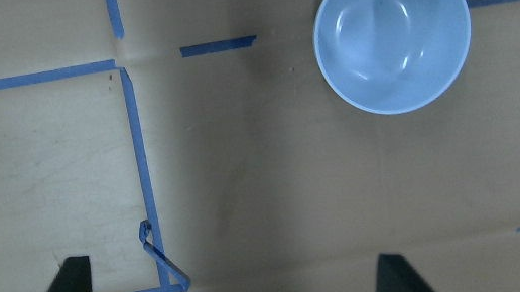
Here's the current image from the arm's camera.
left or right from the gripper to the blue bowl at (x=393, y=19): right
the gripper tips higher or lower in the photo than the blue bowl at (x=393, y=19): lower
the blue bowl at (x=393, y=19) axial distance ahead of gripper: 0.291 meters
